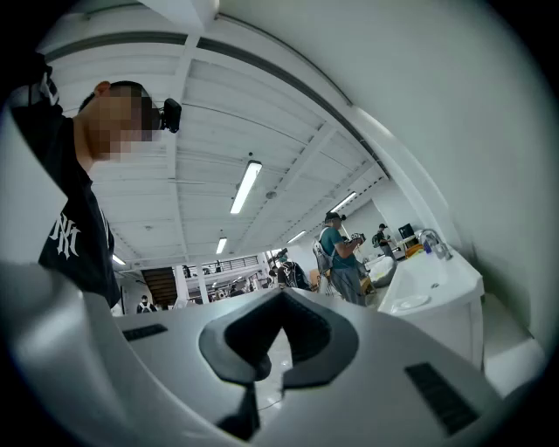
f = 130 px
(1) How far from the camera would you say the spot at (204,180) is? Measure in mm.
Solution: About 1962 millimeters.
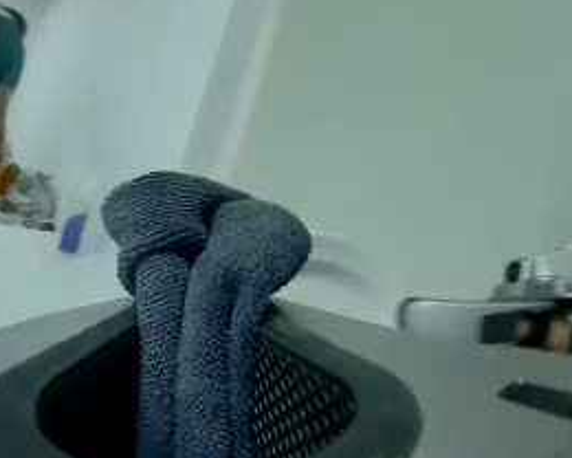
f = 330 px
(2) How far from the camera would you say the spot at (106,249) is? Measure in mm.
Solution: About 880 millimeters.
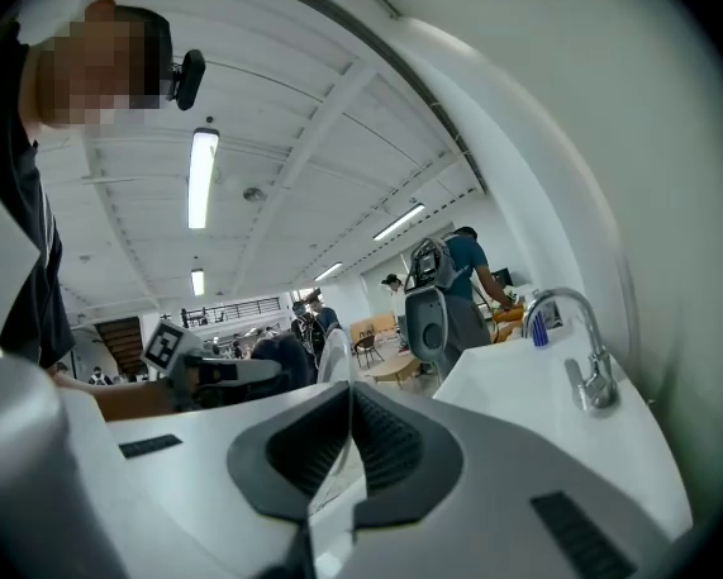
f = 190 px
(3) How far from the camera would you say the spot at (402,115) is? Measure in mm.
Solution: About 1642 millimeters.
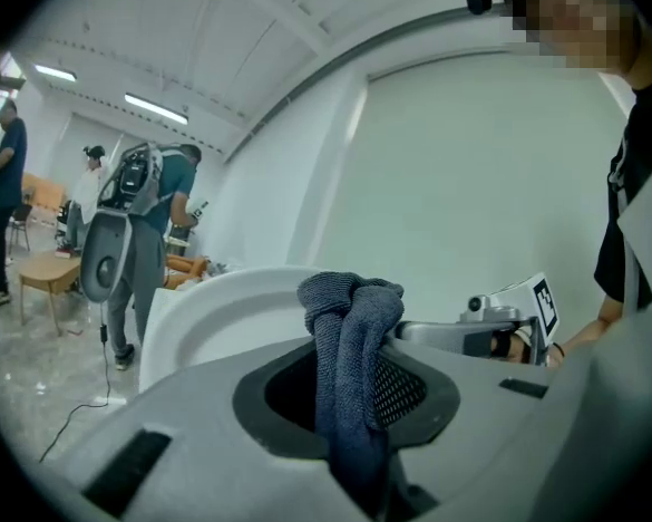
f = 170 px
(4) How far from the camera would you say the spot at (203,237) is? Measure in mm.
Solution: About 3547 millimeters.
